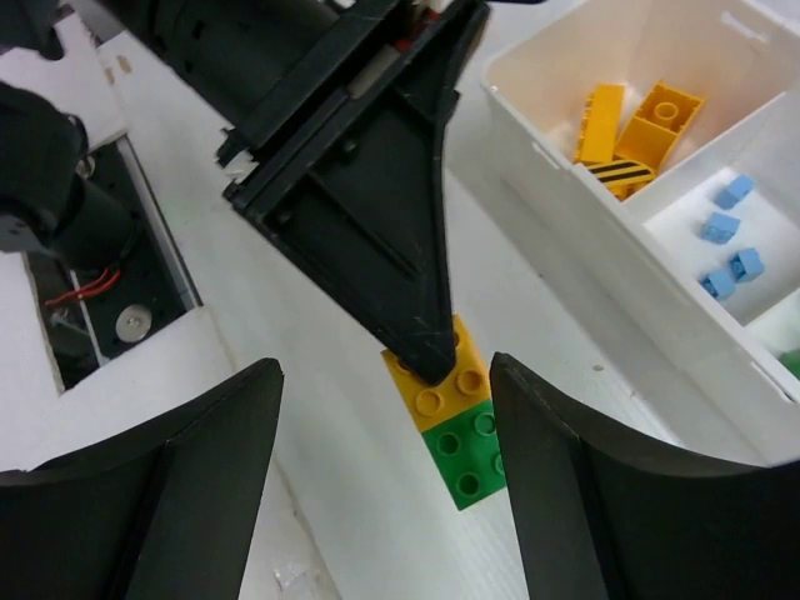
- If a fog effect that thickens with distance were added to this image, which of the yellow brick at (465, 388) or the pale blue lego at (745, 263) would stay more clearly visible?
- The yellow brick
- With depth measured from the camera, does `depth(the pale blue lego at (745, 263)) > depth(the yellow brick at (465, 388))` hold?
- Yes
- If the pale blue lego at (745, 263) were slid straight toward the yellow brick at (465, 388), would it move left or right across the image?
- Left
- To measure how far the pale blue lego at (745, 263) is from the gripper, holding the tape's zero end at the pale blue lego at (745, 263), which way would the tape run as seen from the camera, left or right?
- Left
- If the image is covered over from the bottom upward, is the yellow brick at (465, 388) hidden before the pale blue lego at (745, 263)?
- Yes
